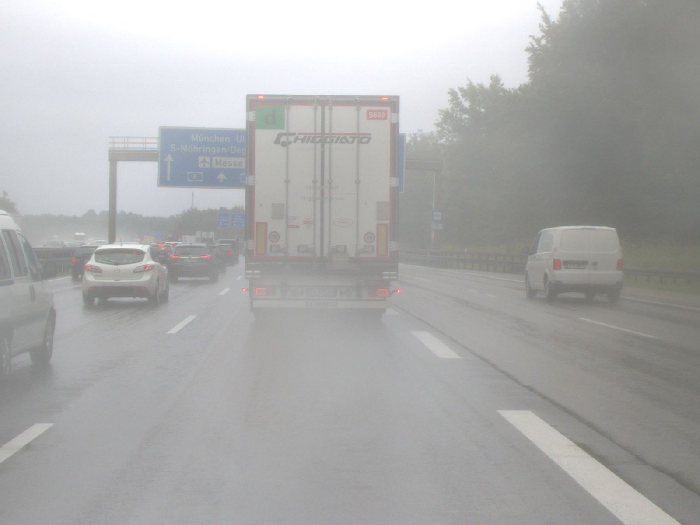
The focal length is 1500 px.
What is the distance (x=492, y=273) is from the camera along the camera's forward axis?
25107 millimetres

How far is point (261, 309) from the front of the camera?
2515cm

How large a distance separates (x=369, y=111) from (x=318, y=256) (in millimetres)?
2559

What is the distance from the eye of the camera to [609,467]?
10.2m

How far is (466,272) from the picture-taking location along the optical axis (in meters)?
25.1

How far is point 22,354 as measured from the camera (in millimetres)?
14464

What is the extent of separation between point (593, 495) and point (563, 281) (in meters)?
28.3

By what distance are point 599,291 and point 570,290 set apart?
728mm

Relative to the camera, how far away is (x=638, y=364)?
3691 cm

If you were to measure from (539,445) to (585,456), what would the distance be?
0.75m

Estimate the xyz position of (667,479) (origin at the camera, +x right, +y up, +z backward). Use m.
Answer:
(2.01, -1.37, -9.54)

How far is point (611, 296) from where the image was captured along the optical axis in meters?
37.0

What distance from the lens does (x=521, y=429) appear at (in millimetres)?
12044

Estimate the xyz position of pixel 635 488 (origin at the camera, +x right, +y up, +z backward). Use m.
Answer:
(1.79, -1.41, -9.44)

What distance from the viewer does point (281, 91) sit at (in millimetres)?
25055

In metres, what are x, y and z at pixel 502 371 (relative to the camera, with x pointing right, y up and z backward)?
(2.56, -1.82, -25.17)

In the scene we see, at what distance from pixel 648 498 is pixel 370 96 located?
1677 centimetres
